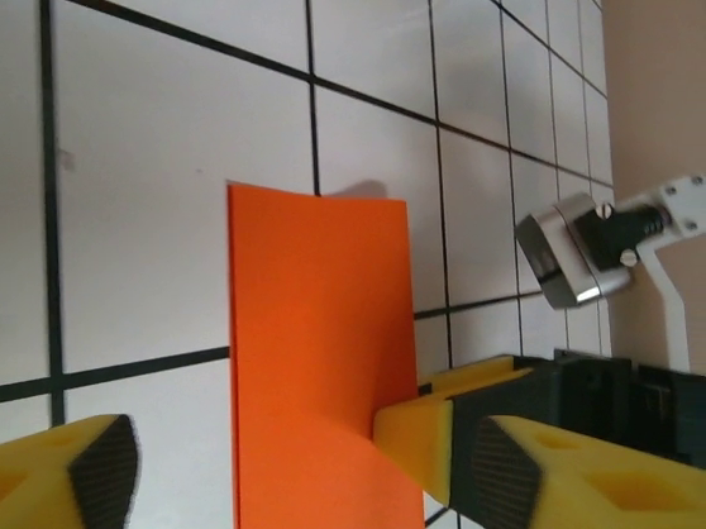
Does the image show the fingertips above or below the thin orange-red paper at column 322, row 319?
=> below
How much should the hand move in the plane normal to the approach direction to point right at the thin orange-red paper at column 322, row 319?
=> right: 0.7 centimeters / down: 3.4 centimeters
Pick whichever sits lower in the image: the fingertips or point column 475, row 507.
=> point column 475, row 507
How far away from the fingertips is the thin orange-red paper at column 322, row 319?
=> 9.8 centimeters
